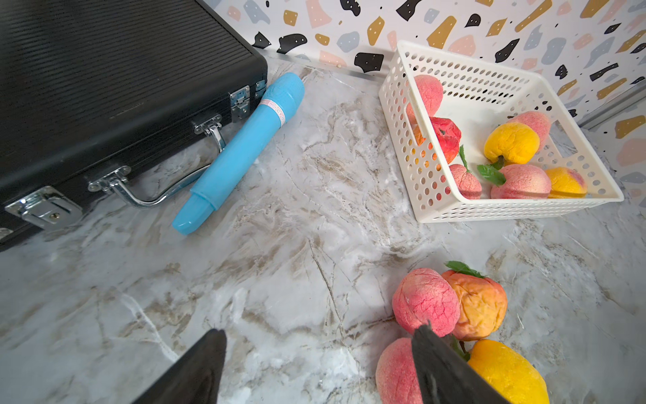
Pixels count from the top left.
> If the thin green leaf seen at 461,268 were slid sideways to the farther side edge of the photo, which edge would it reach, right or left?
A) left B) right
A
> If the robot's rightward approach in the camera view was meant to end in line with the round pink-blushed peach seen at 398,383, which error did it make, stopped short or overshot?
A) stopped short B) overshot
A
